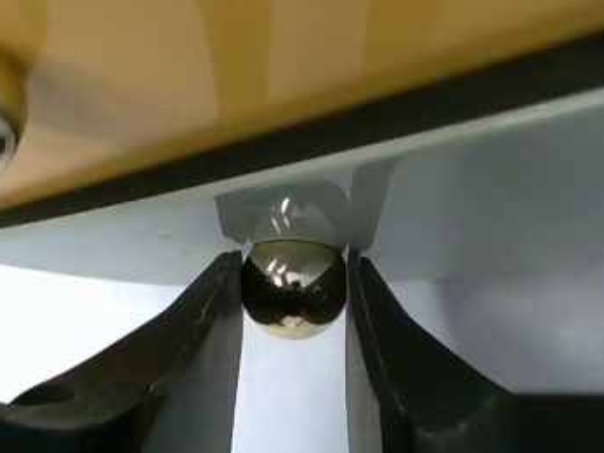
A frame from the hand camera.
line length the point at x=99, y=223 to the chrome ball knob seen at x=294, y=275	4.2 centimeters
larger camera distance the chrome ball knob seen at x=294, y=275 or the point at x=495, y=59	the chrome ball knob seen at x=294, y=275
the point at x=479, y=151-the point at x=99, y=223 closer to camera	the point at x=479, y=151
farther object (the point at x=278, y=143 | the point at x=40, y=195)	the point at x=40, y=195
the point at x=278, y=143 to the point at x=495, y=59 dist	3.7 centimeters
